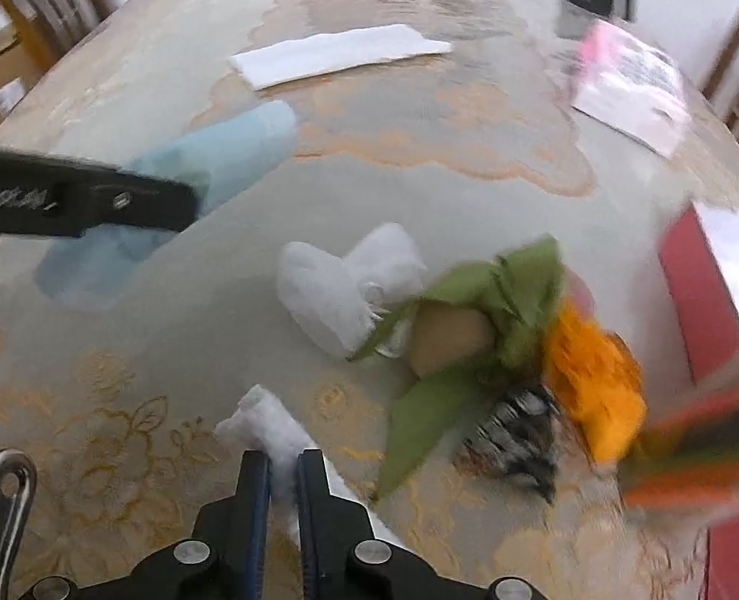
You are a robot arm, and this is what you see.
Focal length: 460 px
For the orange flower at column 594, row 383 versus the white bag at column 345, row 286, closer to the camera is the orange flower.
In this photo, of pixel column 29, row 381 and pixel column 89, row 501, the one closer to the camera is pixel column 89, row 501.
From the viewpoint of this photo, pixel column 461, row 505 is 17.2 cm away.
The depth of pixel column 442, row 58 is 37.7 cm.
